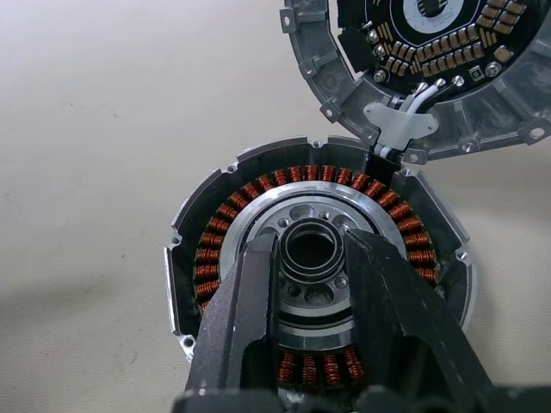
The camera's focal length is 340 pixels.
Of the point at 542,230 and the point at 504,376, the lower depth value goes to the point at 504,376.
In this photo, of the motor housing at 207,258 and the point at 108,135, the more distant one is the point at 108,135.
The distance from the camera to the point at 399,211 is 4.2 inches.
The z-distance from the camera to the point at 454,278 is 3.7 inches.
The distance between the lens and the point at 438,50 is 3.7 inches.
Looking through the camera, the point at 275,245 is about 3.6 inches away.
